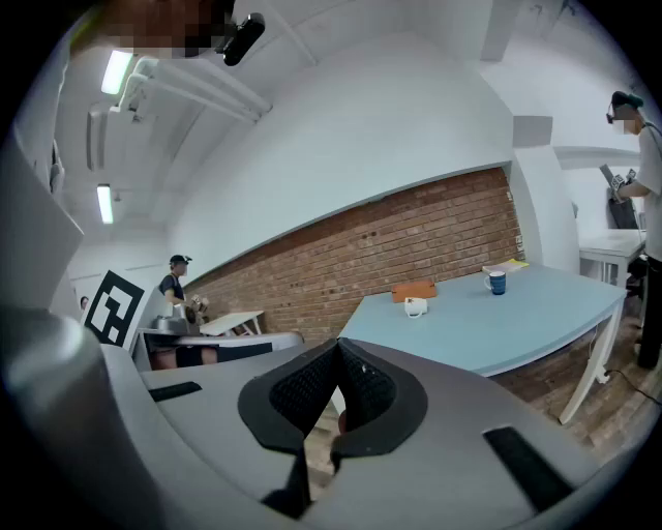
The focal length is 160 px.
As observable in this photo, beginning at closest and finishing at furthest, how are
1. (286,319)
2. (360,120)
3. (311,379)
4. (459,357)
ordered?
1. (311,379)
2. (459,357)
3. (360,120)
4. (286,319)

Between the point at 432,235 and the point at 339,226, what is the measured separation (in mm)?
664

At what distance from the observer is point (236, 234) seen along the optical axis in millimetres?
1510

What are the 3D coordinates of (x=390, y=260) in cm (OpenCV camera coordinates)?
(38.2, -1.8, 105.8)

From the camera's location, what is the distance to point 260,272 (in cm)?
160.7

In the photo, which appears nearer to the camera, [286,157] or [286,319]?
[286,157]

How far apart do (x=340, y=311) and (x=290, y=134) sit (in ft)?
5.209

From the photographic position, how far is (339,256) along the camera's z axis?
1206 millimetres

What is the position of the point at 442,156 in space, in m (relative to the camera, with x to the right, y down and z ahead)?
(0.630, -0.629, 0.714)

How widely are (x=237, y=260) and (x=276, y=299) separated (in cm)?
77.4

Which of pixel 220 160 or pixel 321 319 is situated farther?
pixel 220 160

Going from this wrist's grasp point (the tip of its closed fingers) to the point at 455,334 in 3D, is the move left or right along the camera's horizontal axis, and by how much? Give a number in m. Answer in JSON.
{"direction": "right", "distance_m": 0.399}

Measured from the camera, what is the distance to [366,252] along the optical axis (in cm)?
111.8

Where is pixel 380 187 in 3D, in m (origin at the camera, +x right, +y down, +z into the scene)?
(0.275, -0.466, 0.896)

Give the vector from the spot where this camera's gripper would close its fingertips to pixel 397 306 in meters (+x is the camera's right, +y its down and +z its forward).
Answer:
(0.338, 0.183, 0.683)

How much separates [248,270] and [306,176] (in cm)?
125.0

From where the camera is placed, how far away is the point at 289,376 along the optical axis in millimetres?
60

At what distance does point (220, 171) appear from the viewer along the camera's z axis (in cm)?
155.4

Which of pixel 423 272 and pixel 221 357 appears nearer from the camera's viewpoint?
pixel 221 357

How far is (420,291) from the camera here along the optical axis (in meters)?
0.769

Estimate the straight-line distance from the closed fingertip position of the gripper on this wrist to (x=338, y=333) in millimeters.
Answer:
1321

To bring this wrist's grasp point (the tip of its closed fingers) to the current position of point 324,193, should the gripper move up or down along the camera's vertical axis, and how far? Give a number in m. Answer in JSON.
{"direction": "up", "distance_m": 0.547}

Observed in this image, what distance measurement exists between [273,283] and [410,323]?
1.342 meters

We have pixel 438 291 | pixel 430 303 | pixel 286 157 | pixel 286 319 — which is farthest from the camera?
pixel 286 319

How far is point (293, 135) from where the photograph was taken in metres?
1.090

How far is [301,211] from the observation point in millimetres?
1142

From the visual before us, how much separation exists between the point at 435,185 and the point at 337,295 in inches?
42.55
